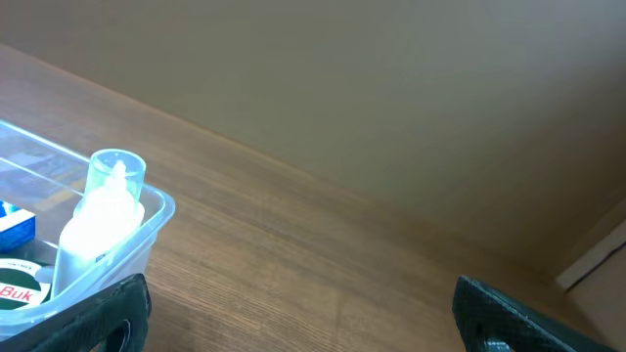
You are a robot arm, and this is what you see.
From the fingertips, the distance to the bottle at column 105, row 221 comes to 15.7 centimeters.
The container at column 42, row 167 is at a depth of 26.1 centimeters.
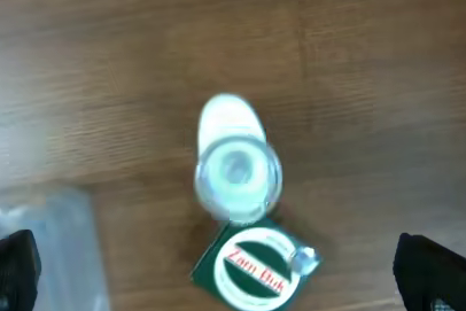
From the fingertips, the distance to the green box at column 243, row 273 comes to 16.3 centimeters.
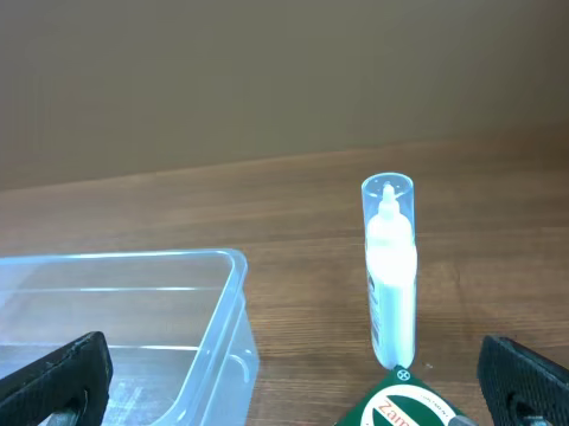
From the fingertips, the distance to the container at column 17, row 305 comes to 33.8 centimeters.
